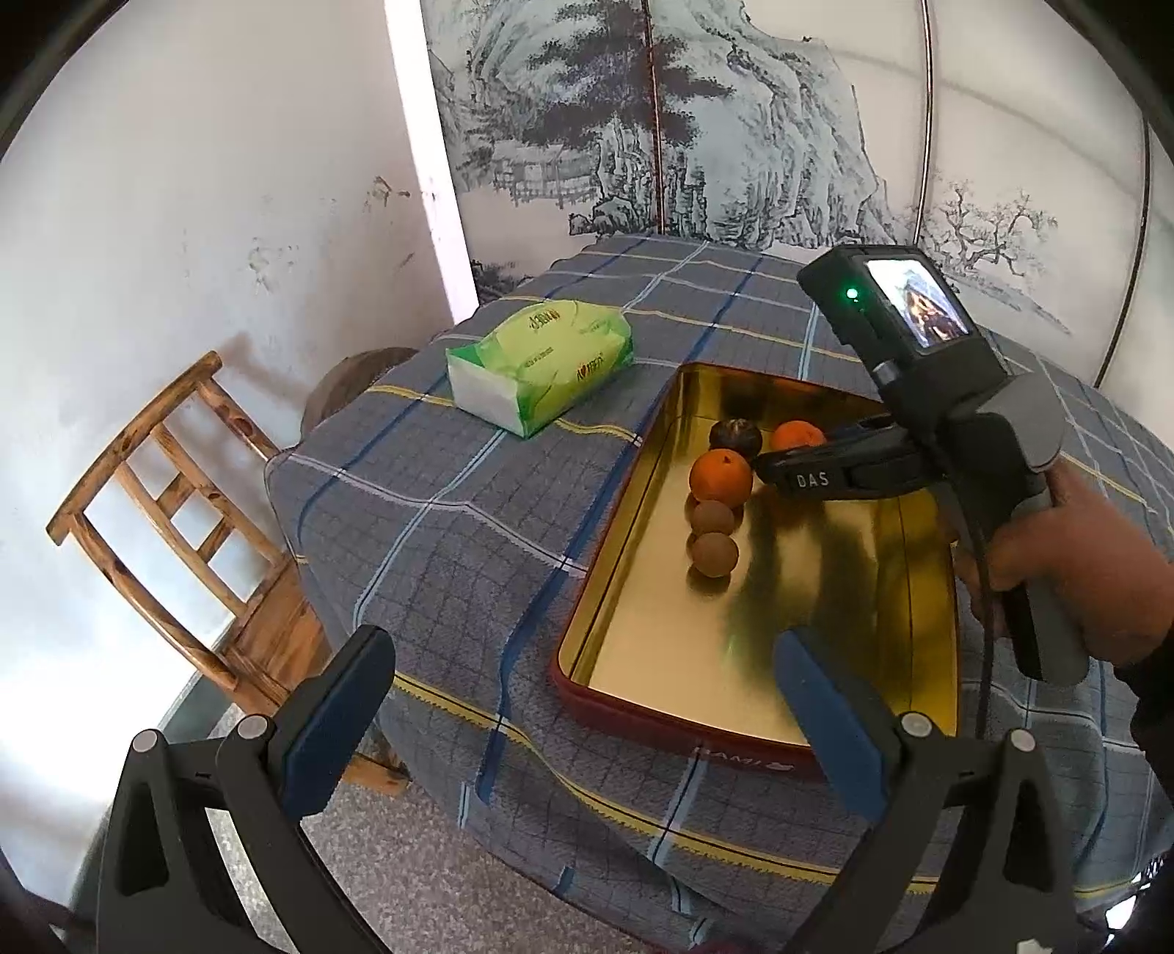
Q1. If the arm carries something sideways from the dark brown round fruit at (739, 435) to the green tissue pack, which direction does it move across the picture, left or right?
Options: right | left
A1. left

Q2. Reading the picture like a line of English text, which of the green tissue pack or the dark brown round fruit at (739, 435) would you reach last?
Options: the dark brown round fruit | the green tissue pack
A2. the dark brown round fruit

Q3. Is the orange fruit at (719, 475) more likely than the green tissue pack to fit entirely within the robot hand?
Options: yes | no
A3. yes

